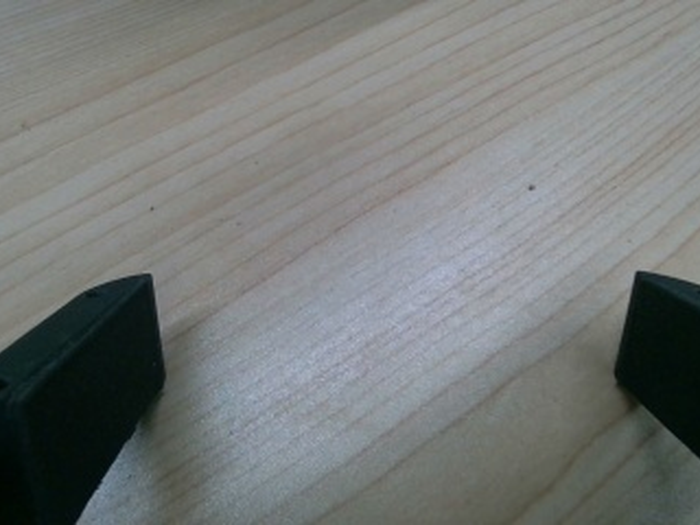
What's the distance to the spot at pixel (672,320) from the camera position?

About 7.6 centimeters.

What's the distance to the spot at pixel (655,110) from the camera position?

About 13.8 centimeters.

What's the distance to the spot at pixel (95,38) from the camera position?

About 15.3 centimeters.

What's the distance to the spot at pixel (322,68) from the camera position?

About 14.6 centimeters.

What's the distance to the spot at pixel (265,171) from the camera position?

About 12.6 centimeters.

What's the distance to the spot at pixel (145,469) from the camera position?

About 9.1 centimeters.

